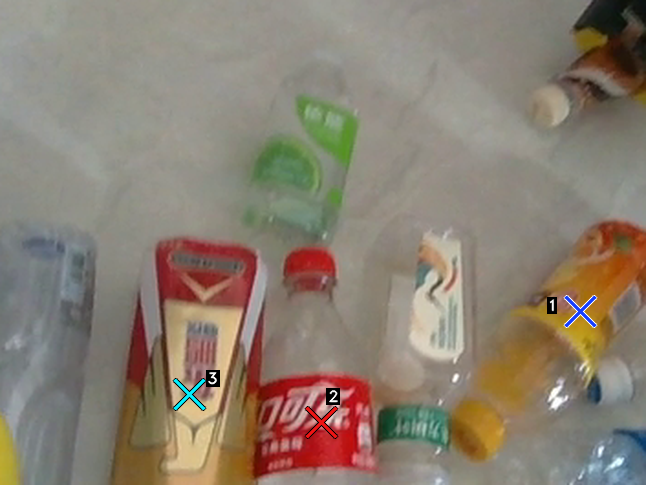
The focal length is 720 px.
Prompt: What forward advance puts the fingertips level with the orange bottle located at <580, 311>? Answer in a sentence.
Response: Along the gripper's pointing direction, the orange bottle located at <580, 311> lies ahead of the fingertips by 11.3 in.

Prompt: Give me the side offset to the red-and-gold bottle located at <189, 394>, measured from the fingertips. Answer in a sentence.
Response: Relative to the jaws, the side-to-side position of the red-and-gold bottle located at <189, 394> is 3.2 in left.

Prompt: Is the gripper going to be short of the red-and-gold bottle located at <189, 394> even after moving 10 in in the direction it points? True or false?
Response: false

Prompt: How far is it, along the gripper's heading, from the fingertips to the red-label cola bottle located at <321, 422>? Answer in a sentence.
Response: The fingertips would draw even with the red-label cola bottle located at <321, 422> after a forward move of 7.4 in.

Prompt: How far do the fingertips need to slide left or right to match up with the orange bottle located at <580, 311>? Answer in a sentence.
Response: To be in line with the orange bottle located at <580, 311>, the fingertips should slide 5.1 in right.

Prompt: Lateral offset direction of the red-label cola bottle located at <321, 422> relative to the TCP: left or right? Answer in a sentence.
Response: In this image, the red-label cola bottle located at <321, 422> sits on the gripper's left.

